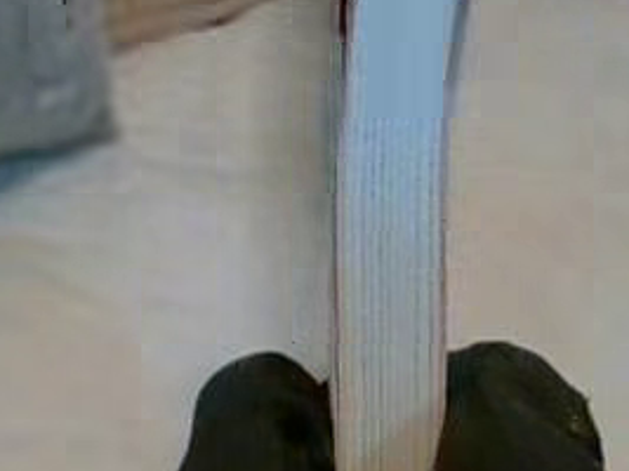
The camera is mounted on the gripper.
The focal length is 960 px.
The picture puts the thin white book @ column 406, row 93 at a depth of 80mm.
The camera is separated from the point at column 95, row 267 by 428mm.
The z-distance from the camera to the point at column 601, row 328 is 488mm.
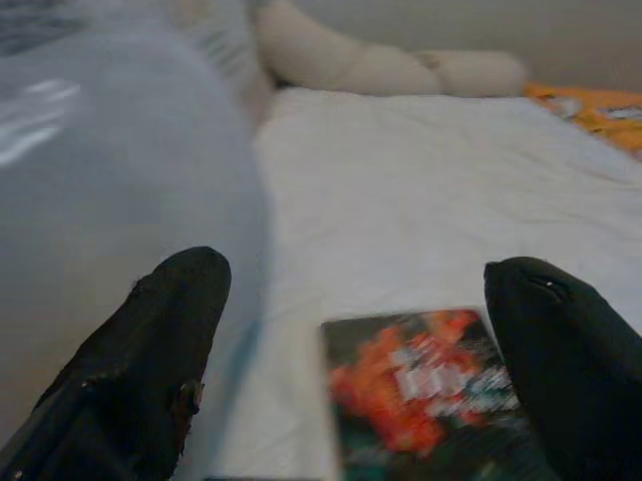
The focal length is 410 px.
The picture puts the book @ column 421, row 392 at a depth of 306mm.
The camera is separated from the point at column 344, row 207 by 553mm.
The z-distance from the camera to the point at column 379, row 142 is 782mm.
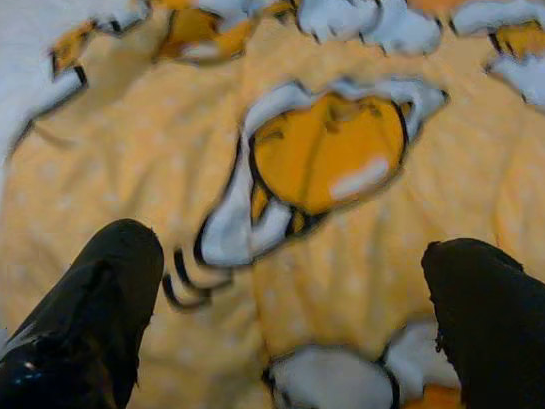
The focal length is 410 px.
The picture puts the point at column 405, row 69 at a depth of 392mm.
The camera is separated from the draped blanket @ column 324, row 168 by 304mm.
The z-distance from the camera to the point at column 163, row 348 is 262mm.
